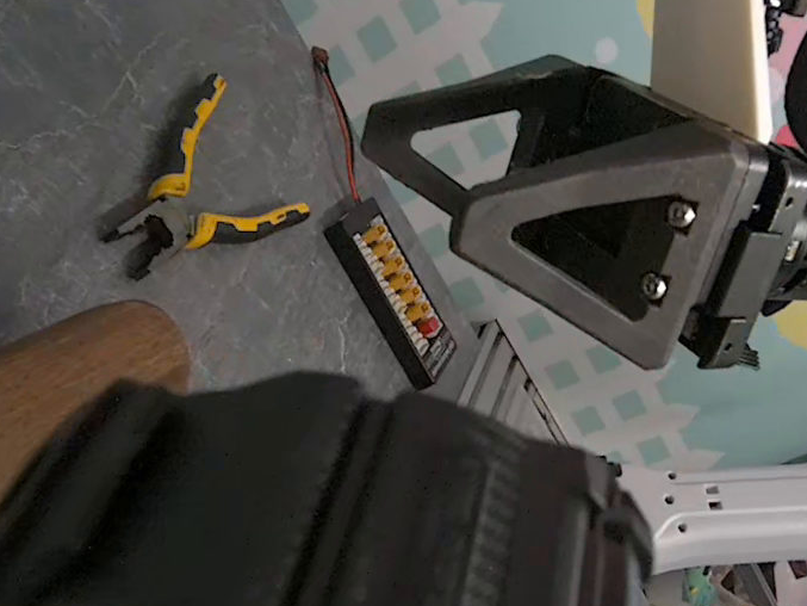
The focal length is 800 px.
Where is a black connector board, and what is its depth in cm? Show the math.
Location: (379, 267)
Endpoints: (347, 211), (441, 376)
Apparent size = sqrt((441 - 347)^2 + (376 - 211)^2) = 190 px
Real size: about 14.4 cm
Depth = focal length * real size / apparent size = 800 * 14.4 / 190 = 60.6 cm
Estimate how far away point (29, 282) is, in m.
0.379
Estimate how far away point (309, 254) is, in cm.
58.7
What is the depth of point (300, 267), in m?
0.571
